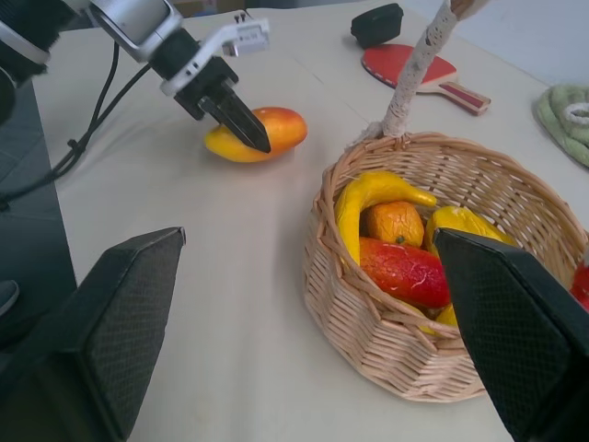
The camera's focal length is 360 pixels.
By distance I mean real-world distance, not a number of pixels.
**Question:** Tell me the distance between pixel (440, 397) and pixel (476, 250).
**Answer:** ~7.5 inches

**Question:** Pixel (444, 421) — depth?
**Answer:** ~9.2 inches

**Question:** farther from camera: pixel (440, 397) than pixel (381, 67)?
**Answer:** No

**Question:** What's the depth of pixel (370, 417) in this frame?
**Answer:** ~9.3 inches

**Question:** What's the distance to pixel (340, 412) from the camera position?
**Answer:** ~9.3 inches

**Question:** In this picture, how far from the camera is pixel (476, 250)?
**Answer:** ~3.2 inches

